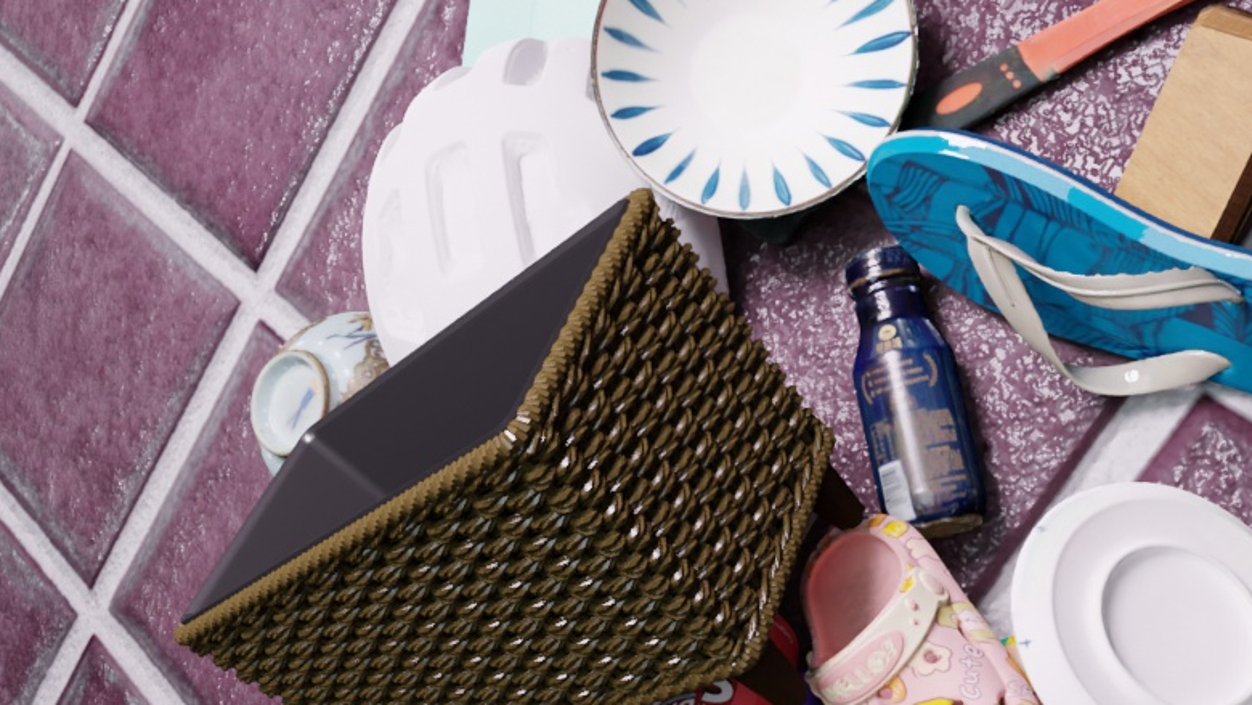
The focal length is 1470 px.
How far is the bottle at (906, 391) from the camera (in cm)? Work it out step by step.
Endpoints: (878, 245), (941, 537)
True size ≈ 16.3 cm
Size in the image = sqrt((941 - 878)^2 + (537 - 245)^2) = 299 px
Depth = focal length * true size / size in the image = 1470 * 16.3 / 299 = 80.1 cm
